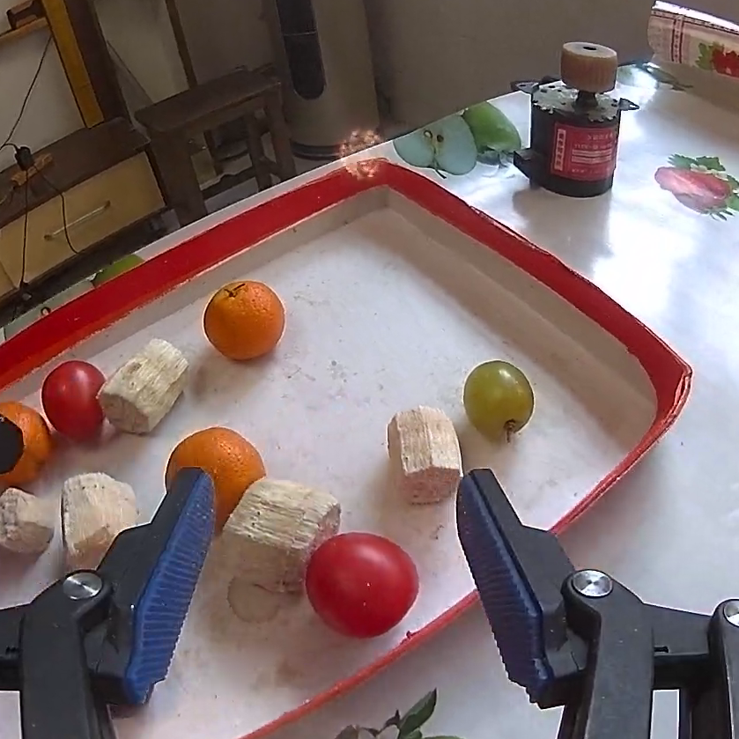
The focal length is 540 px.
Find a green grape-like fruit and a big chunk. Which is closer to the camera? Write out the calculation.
Green grape-like fruit: pixel (498, 399), depth ~ 18.2 cm
Big chunk: pixel (284, 531), depth ~ 14.9 cm
Depths: 14.9 < 18.2
Closer to the camera: big chunk
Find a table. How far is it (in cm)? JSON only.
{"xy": [713, 280], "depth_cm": 23.6}
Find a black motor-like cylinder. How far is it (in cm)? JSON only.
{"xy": [572, 148], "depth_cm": 28.2}
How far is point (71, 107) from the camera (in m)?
1.707
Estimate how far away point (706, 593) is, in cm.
13.7
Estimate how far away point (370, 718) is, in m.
0.134
